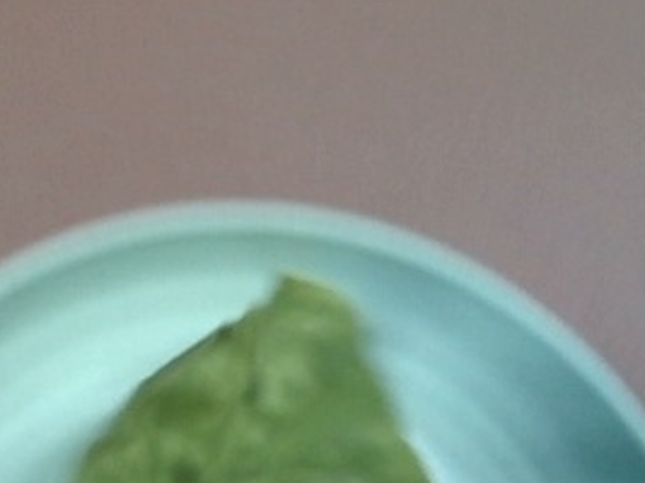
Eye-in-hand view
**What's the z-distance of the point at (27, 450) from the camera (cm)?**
approx. 17.5 cm

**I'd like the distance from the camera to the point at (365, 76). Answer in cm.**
approx. 23.6 cm

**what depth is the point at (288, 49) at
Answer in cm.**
approx. 23.2 cm

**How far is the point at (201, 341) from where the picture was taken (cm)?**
approx. 17.4 cm

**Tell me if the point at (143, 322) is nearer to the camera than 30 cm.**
yes

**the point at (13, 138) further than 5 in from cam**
yes

